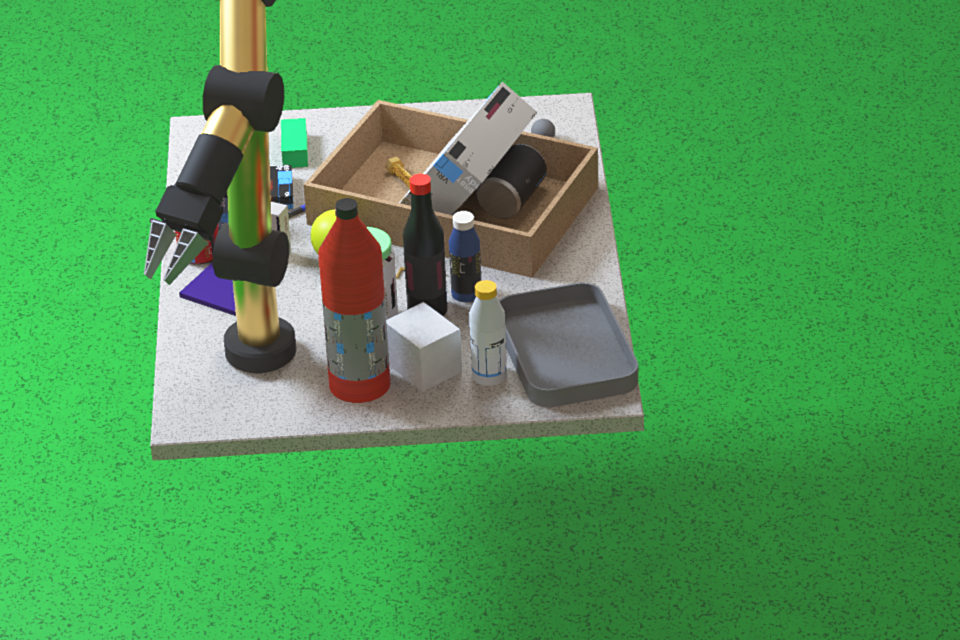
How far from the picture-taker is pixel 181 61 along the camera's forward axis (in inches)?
244.00

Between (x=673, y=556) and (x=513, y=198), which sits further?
(x=673, y=556)

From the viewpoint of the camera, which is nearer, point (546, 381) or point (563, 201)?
point (546, 381)

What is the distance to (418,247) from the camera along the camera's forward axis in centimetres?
412.1

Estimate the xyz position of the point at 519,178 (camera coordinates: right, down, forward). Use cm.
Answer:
(6.0, -21.7, 437.3)

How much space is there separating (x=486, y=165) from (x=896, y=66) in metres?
2.032

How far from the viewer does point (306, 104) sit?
237.77 inches

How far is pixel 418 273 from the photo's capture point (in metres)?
4.149

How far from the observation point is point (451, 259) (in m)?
4.200

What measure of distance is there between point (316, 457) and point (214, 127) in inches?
56.44

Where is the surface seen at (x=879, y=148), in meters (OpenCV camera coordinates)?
(0.816, -0.350, 5.828)

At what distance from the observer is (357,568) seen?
190.76 inches

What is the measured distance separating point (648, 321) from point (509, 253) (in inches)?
45.22

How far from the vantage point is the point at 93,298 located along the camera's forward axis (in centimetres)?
550.2

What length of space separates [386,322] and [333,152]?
19.82 inches

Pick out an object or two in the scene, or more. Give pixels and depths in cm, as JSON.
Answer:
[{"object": "box", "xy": [424, 346], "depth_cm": 402.2}, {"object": "ball", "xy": [543, 128], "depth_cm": 454.6}]

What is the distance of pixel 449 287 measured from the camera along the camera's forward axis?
4.266 metres
